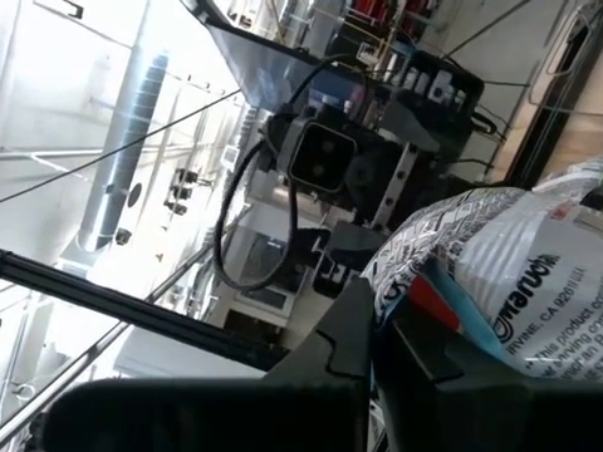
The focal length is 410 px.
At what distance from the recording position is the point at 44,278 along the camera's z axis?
695 millimetres

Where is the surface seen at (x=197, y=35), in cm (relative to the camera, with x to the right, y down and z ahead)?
(-98.7, -183.2, 401.0)

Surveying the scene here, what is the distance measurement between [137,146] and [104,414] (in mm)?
3842

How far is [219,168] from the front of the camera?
4.997 metres

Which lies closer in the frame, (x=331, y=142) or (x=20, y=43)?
(x=331, y=142)

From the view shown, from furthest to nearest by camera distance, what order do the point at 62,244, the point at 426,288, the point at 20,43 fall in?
the point at 62,244
the point at 20,43
the point at 426,288

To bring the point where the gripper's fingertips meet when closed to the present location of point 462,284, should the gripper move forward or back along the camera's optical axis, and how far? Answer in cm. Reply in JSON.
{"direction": "back", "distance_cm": 2.2}

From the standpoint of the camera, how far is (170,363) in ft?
13.768

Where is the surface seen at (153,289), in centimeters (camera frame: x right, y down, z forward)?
(-158.2, 68.7, 453.8)

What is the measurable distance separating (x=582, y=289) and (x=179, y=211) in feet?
15.853

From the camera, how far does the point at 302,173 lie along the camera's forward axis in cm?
29.9

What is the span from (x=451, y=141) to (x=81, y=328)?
4.538 meters

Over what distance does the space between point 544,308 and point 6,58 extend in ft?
10.303

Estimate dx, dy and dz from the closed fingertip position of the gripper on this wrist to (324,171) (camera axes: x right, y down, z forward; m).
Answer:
(-0.002, -0.059, 0.194)

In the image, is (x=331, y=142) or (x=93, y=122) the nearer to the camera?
(x=331, y=142)

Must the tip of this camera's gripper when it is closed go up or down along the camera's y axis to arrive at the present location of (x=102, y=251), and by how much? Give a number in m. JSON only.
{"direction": "down", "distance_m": 0.208}

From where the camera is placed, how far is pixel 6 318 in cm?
353.8

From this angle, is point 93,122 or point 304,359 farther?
point 93,122

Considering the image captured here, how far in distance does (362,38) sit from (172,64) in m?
2.404

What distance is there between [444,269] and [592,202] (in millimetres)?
334

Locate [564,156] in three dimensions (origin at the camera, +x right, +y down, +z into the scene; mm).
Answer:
(393, -104, 575)

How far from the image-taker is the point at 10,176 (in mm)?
2958

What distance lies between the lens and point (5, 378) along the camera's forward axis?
3.755 metres

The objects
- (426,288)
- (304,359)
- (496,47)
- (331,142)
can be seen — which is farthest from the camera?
(496,47)

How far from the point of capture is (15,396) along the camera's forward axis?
3.808m

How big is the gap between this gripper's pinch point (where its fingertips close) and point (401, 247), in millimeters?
16

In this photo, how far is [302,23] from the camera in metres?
4.928
